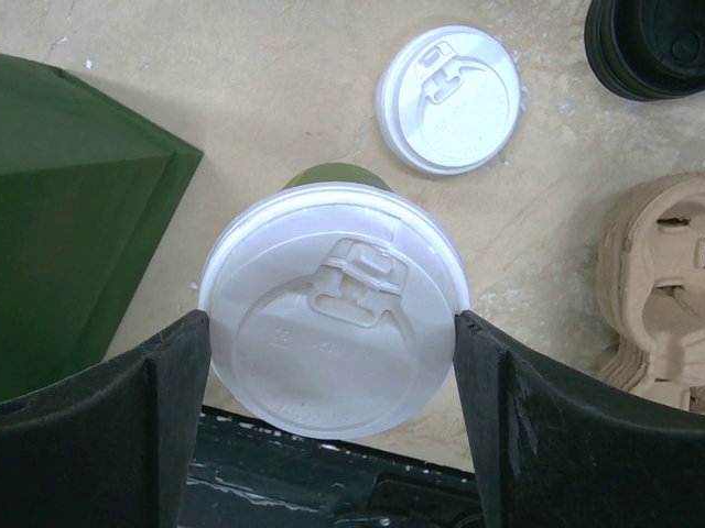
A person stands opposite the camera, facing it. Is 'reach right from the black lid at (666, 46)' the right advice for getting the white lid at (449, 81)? Yes
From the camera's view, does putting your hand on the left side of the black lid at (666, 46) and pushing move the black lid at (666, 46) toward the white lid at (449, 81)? No
